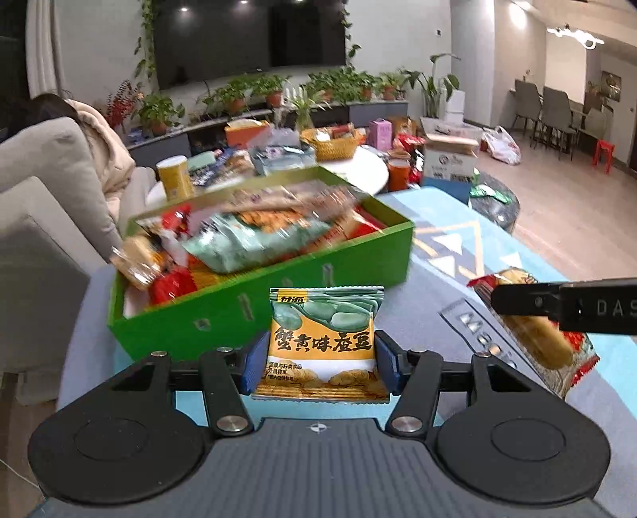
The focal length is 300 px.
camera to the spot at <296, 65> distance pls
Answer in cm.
about 205.0 cm
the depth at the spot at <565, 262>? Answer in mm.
about 1105 mm
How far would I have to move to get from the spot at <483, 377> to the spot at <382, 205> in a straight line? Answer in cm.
about 24.6 cm
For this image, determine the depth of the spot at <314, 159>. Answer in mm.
about 833 mm
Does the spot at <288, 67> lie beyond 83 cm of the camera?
yep
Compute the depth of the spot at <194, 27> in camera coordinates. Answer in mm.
about 1539 mm
